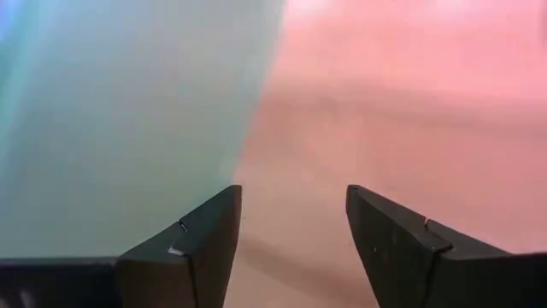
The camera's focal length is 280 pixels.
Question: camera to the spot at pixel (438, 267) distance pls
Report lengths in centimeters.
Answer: 6.0 cm.

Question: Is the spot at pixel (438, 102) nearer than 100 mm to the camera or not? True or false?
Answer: False.

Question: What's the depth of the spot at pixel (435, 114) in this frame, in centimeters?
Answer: 15.5 cm.

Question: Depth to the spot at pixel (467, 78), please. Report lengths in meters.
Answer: 0.152 m.

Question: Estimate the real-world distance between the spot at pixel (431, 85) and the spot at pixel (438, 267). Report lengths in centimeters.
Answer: 13.0 cm.

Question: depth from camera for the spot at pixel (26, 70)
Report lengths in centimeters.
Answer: 21.0 cm.

